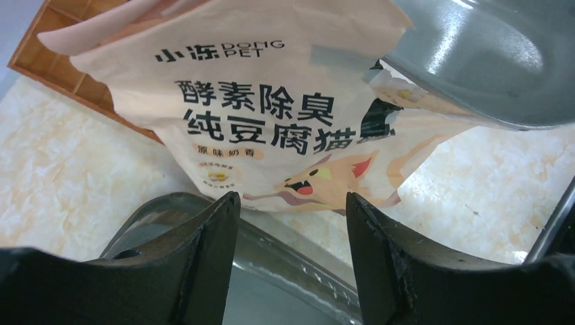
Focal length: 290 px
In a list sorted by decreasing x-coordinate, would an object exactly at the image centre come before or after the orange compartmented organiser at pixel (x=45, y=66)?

before

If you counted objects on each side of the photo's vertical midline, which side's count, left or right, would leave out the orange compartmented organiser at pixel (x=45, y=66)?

right

